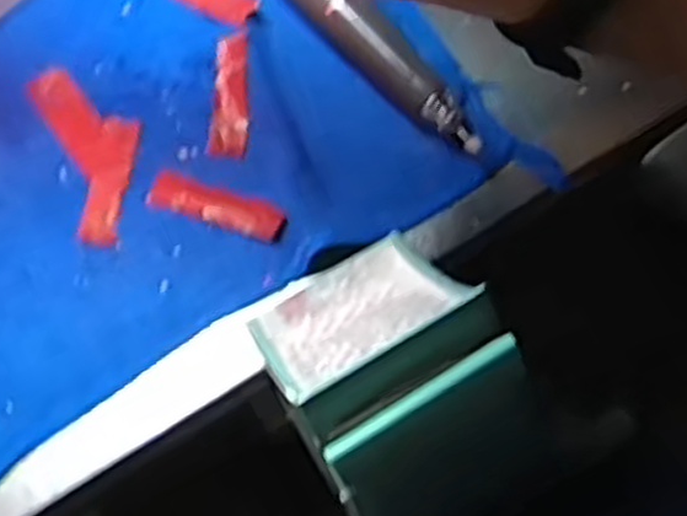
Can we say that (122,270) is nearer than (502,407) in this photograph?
Yes

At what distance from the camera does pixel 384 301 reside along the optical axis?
0.374m

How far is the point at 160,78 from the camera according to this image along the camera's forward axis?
16.99 inches

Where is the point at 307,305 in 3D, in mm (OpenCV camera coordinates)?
(-14, 19, 385)

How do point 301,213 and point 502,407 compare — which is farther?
point 502,407

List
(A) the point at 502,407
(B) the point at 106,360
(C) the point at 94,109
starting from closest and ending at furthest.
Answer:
1. (B) the point at 106,360
2. (C) the point at 94,109
3. (A) the point at 502,407

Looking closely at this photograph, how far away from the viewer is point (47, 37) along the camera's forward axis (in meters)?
0.439

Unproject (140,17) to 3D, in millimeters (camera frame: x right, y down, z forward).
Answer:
(-95, -113, 444)

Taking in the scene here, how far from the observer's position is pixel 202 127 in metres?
0.421

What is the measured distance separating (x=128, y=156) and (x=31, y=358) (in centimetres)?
9.6

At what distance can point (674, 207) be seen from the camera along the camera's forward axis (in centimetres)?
42.3

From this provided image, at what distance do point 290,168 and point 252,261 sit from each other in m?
0.044

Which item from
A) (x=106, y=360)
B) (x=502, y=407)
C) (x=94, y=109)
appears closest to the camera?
(x=106, y=360)

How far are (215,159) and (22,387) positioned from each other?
12.3 centimetres

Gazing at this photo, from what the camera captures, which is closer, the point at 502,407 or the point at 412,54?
the point at 412,54

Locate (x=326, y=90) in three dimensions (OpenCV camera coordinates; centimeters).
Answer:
(-0.8, -7.6, 42.8)

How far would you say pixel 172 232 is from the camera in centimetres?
40.5

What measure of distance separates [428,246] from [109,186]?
0.141 meters

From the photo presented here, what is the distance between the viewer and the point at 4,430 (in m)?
0.378

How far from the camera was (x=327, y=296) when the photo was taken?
0.385 m

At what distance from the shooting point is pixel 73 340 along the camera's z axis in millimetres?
390

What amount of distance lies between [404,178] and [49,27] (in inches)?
7.14

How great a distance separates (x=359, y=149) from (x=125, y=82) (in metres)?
0.112
